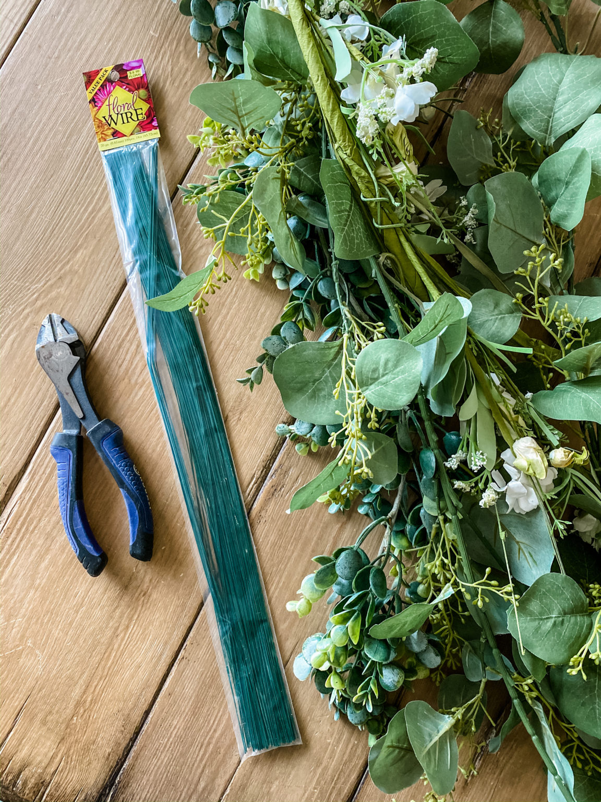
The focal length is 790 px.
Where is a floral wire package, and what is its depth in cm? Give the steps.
Location: (190, 411)
Endpoints: (113, 65), (267, 748)
Span in pixels = sqrt((267 - 113)^2 + (748 - 65)^2) = 700 px
Physical span: about 49.1 cm
Distance from the camera = focal length * physical span / span in pixels = 790 * 49.1 / 700 = 55.4 cm
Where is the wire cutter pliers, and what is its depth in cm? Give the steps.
Location: (105, 442)
Endpoints: (50, 314), (105, 565)
Span in pixels = sqrt((105 - 50)^2 + (565 - 314)^2) = 257 px
Physical span: about 17.7 cm
Distance from the camera = focal length * physical span / span in pixels = 790 * 17.7 / 257 = 54.4 cm
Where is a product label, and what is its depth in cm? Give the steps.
Location: (121, 105)
Endpoints: (113, 65), (129, 143)
Span in pixels = sqrt((129 - 113)^2 + (143 - 65)^2) = 80 px
Physical span: about 5.6 cm
Distance from the camera = focal length * physical span / span in pixels = 790 * 5.6 / 80 = 55.3 cm
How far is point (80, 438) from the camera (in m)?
0.553
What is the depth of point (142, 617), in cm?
55.5
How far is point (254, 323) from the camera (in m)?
0.562
